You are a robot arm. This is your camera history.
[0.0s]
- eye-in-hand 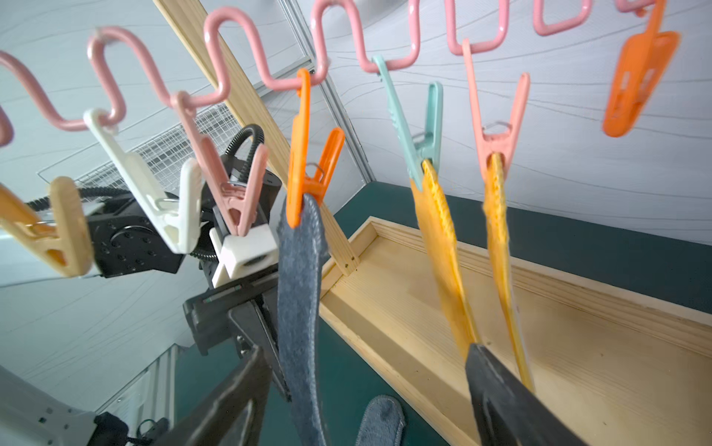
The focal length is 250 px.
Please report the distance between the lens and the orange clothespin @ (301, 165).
about 12.5cm
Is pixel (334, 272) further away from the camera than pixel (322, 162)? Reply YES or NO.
YES
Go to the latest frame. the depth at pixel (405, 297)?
about 46.8cm
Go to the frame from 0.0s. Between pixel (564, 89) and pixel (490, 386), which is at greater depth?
pixel (564, 89)
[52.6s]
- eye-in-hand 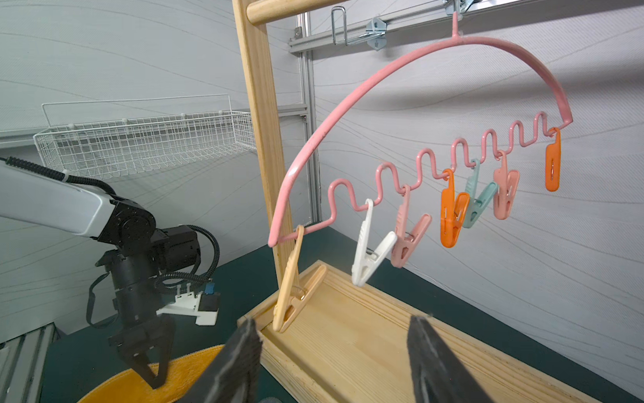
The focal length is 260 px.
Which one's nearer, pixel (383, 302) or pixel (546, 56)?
pixel (546, 56)
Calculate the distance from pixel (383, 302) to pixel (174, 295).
about 40.5cm
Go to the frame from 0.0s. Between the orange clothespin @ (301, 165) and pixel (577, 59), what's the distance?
about 40.6cm
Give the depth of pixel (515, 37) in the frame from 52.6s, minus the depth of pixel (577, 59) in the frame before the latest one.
8.2cm
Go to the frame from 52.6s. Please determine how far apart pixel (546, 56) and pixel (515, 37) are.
about 5.7cm
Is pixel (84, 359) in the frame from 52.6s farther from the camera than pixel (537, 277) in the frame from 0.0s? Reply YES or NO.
YES
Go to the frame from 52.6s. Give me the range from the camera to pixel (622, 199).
about 36.6cm
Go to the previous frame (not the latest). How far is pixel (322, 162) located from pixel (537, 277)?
about 37.4cm
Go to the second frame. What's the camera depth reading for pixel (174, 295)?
about 37.8cm
